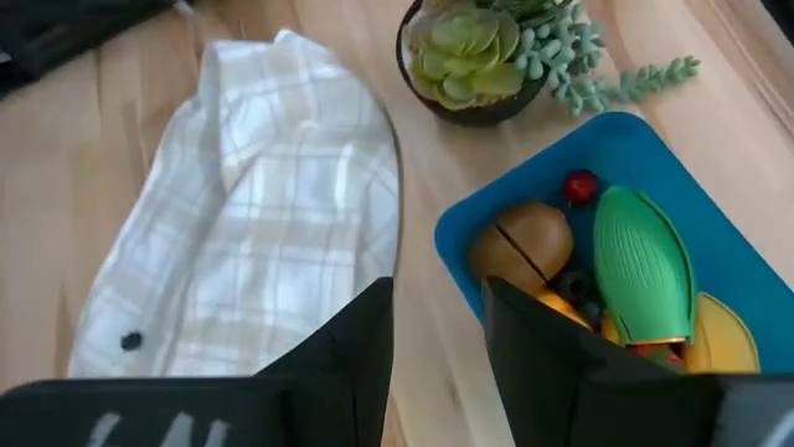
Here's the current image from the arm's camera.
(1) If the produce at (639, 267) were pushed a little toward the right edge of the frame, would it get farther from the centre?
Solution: Yes.
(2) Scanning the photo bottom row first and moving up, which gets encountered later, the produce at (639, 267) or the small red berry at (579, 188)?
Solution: The small red berry.
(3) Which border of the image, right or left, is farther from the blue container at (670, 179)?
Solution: Left.
